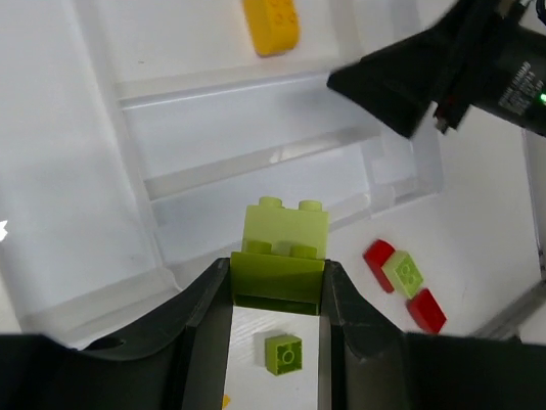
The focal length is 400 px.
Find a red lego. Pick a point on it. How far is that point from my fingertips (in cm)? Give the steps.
Where the fingertips would meet: at (268, 270), depth ~ 14.9 cm
Red lego: at (424, 309), depth ~ 51.4 cm
Ahead = object depth - fingertip depth = 51.4 - 14.9 = 36.5 cm
Right of the fingertips ~ 18.5 cm
Down from the fingertips ~ 9.1 cm
Straight-line distance = sqrt(ahead**2 + right**2 + down**2) = sqrt(36.5**2 + 18.5**2 + 9.1**2) = 41.9 cm
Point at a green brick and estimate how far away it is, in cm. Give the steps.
Pixel: (283, 350)
Opposite edges: (283, 335), (283, 373)
Apparent size = 373 - 335 = 38 px
Physical size ~ 3.7 cm
Distance from the camera = focal length * physical size / apparent size = 400 * 3.7 / 38 = 38.9 cm
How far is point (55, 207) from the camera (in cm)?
30.4
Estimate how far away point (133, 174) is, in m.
0.33
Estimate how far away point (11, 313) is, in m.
0.29
